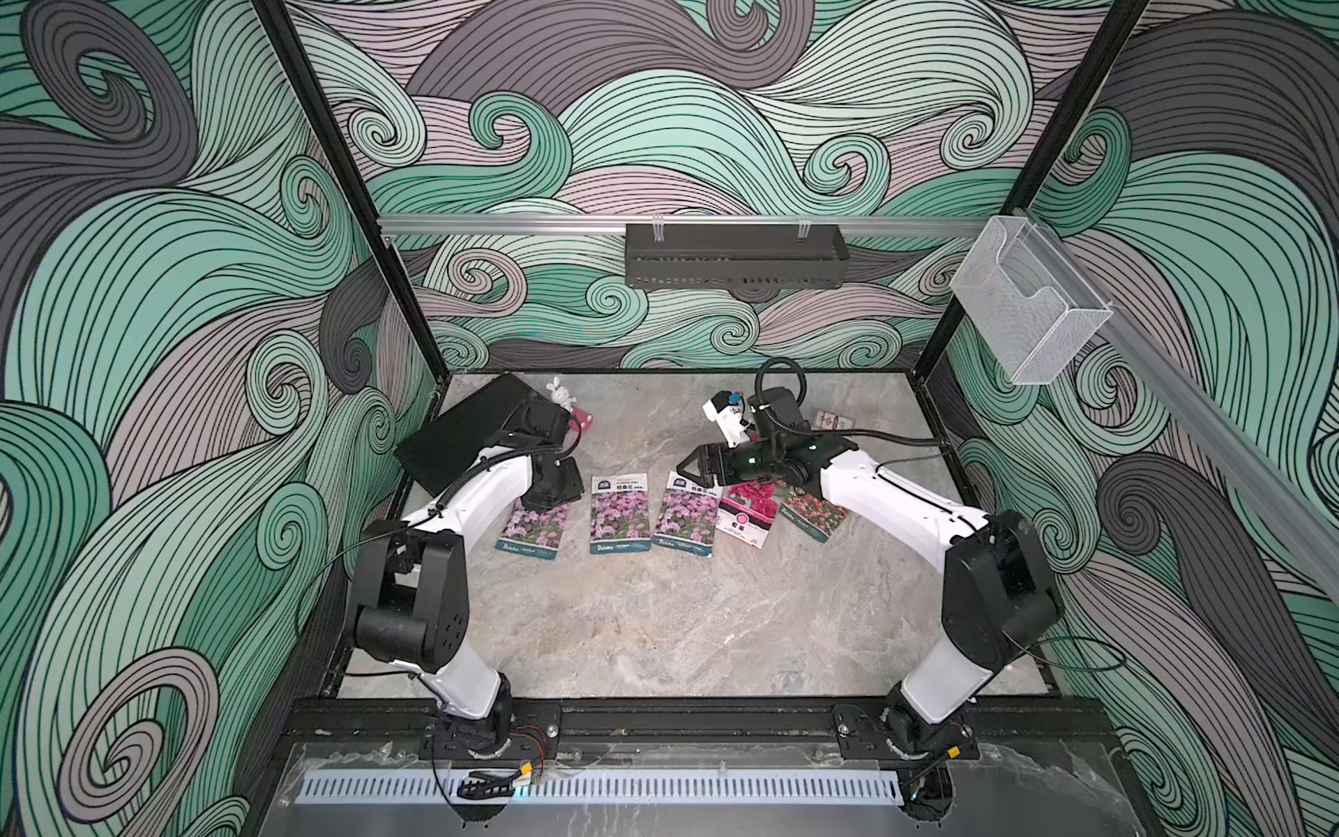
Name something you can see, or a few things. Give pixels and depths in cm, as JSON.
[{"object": "white slotted cable duct", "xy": [368, 788], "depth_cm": 71.1}, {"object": "black base rail", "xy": [310, 730], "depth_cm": 75.5}]
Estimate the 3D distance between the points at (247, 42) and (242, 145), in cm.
14.9
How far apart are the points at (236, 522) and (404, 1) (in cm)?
77.1
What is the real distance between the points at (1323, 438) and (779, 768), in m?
0.73
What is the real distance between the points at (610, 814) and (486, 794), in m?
0.19
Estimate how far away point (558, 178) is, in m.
0.92
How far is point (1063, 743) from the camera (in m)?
0.74
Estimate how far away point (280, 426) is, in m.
0.75
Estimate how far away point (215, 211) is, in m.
0.64
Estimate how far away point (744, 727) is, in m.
0.76
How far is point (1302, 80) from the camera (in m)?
0.54
